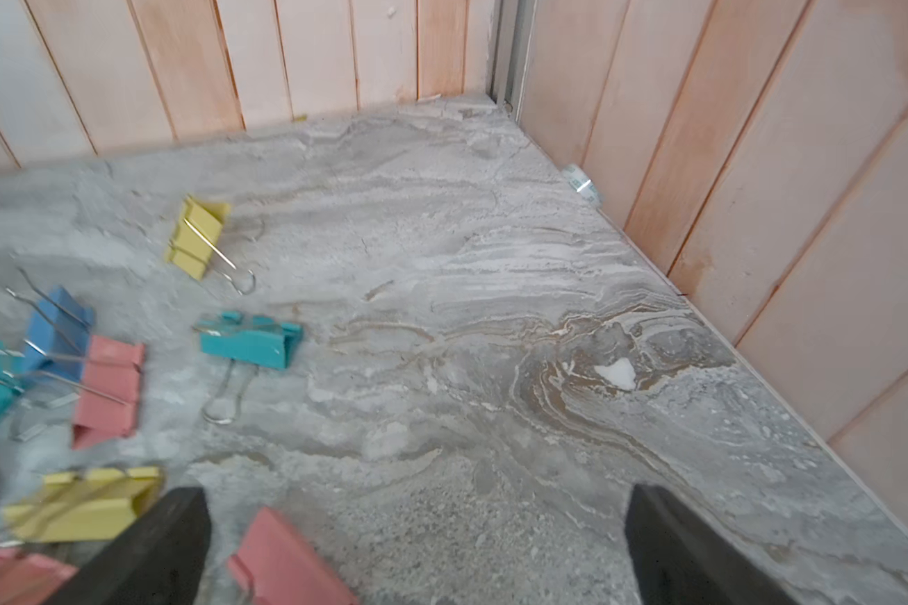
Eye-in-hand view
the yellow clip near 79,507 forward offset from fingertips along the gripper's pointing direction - 2.4 in
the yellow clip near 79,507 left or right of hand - left
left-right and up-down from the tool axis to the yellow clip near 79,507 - left by 5.5 in, down by 3.4 in
